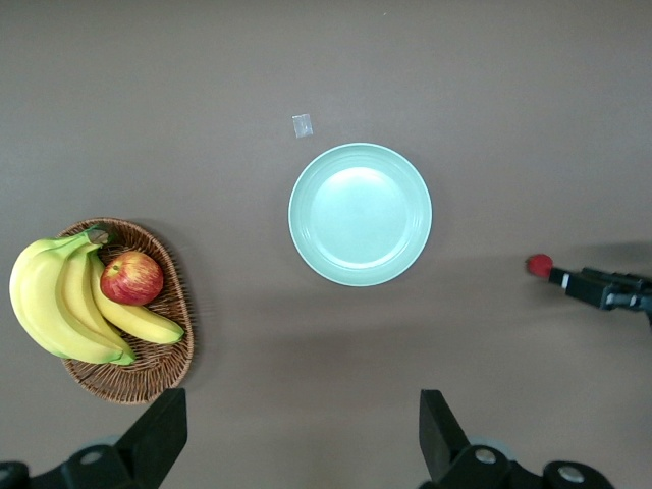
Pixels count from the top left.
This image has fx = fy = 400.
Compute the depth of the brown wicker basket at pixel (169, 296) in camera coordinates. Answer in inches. It's roughly 23 inches from the lens.
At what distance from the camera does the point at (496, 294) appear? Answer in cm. Close to 57 centimeters.
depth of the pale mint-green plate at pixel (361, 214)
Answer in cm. Depth: 56 centimeters.
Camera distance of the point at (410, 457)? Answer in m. Looks like 0.61 meters.
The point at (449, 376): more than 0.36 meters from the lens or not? Yes
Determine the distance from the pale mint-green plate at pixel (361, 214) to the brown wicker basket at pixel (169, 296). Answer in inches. About 12 inches, straight-line.
